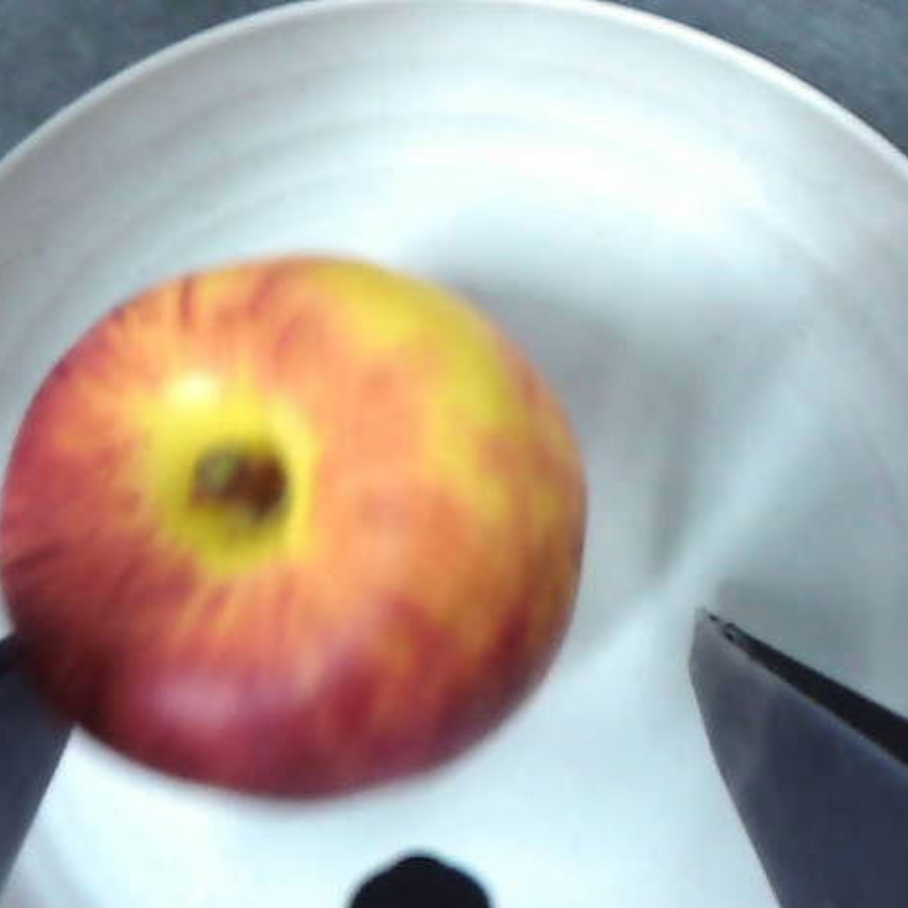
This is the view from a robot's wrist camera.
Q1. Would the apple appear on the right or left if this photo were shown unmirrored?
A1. left

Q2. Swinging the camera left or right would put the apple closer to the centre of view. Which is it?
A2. left

